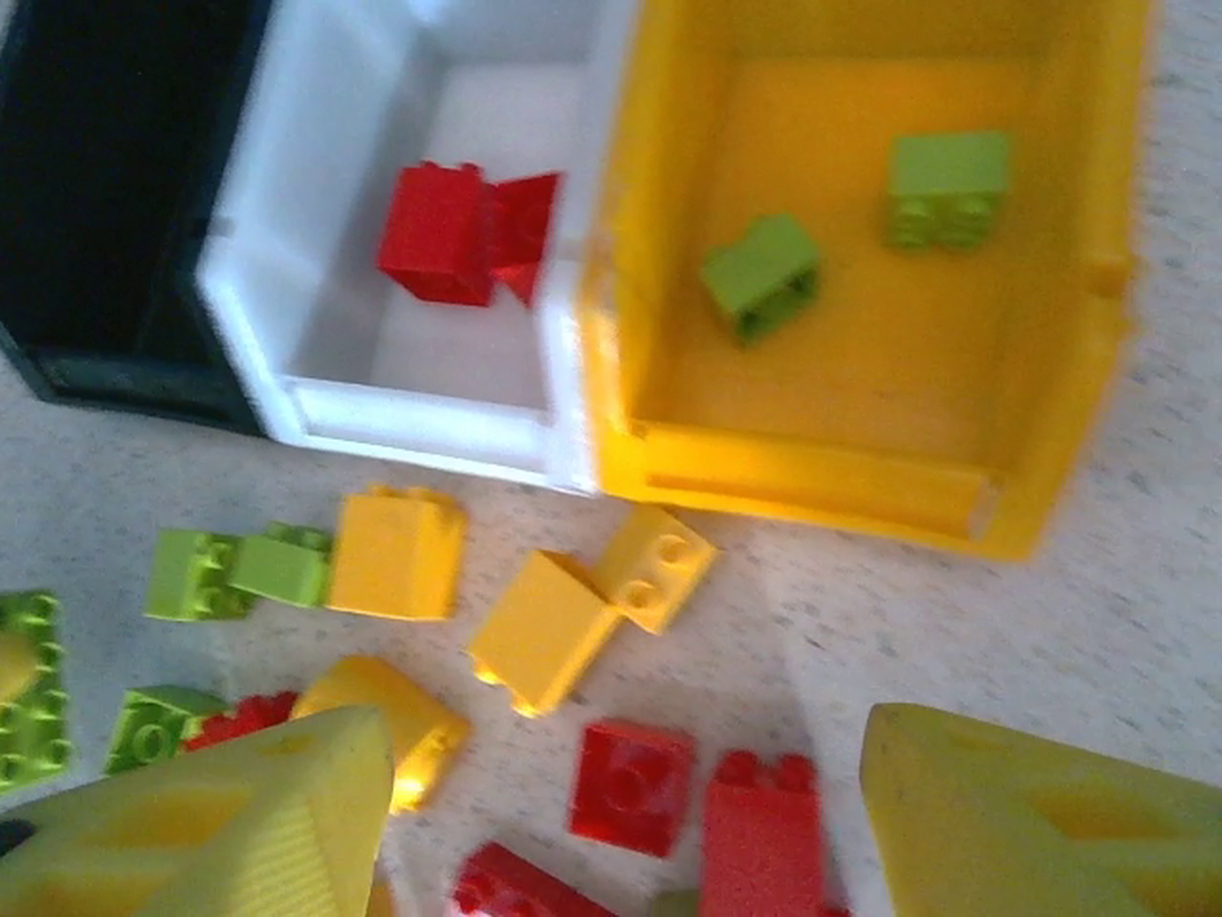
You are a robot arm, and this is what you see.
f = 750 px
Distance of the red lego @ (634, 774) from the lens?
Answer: 0.217m
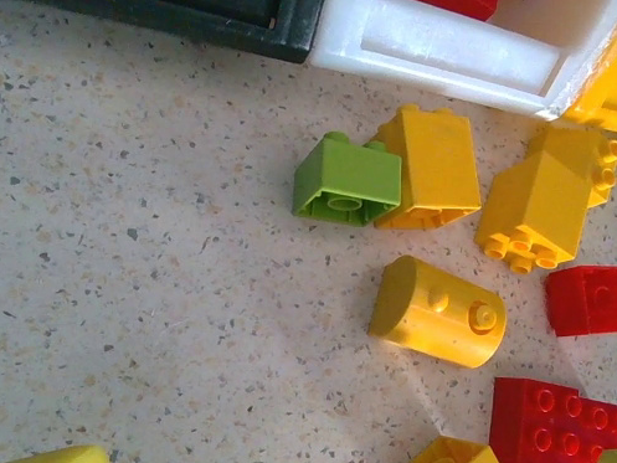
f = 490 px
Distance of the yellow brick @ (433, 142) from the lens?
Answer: 0.185m
